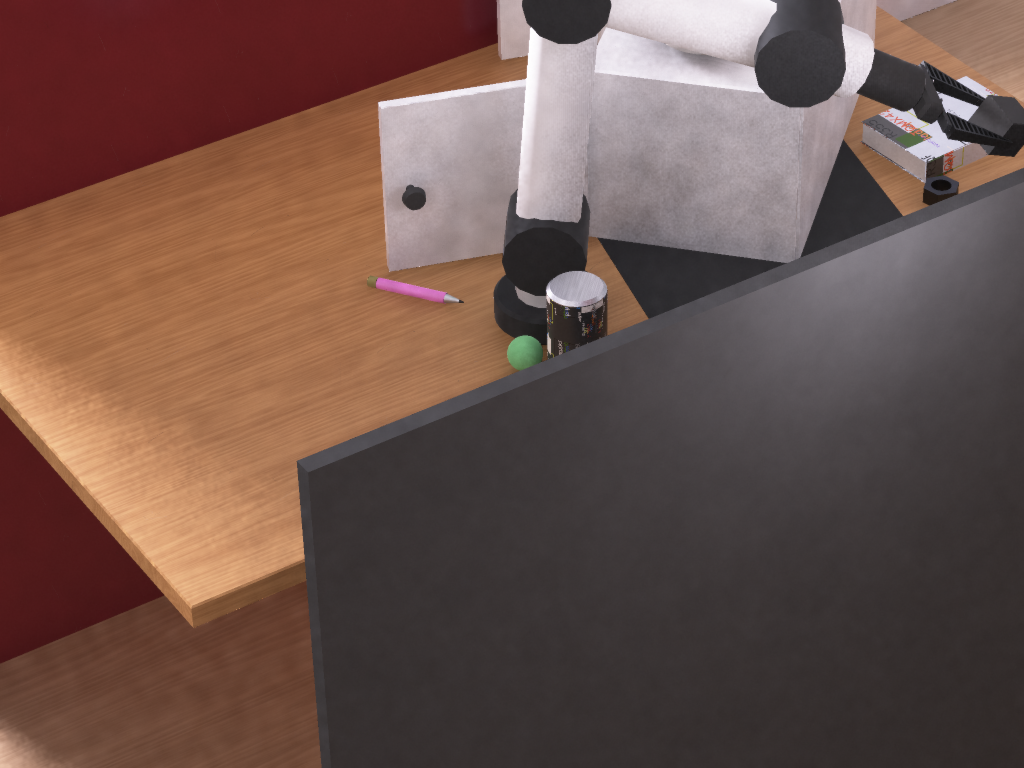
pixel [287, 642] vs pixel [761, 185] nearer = pixel [761, 185]
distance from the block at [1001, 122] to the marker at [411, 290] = 2 feet
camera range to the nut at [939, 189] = 13 feet
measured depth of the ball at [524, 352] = 12 feet
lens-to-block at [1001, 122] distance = 11 feet
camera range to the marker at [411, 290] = 12 feet
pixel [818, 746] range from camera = 11 feet
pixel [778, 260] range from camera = 12 feet
